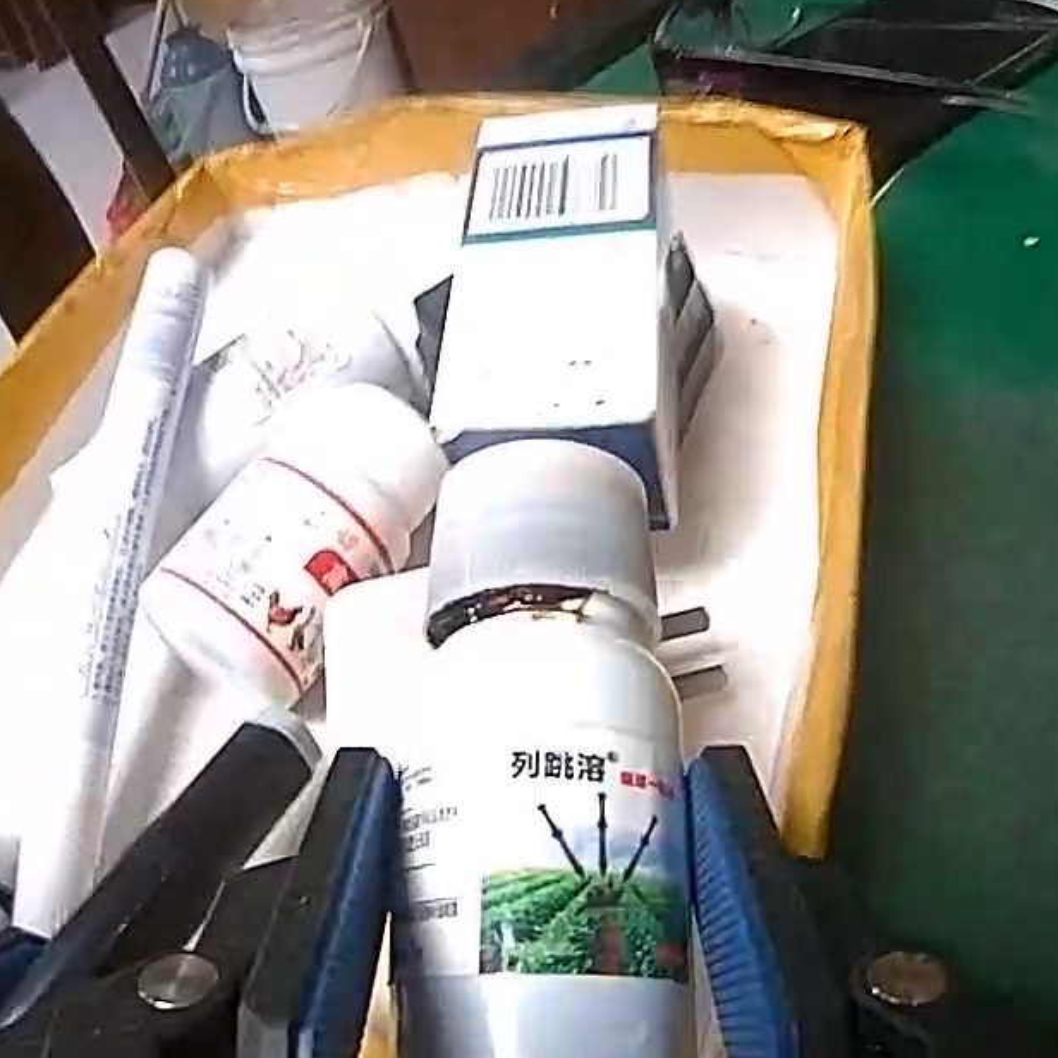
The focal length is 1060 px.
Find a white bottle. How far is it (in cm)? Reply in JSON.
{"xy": [541, 921], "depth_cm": 10.0}
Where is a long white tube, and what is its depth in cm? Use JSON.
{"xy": [102, 495], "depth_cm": 18.8}
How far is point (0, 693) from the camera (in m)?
0.21
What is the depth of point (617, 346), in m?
0.16
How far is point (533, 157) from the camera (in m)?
0.19
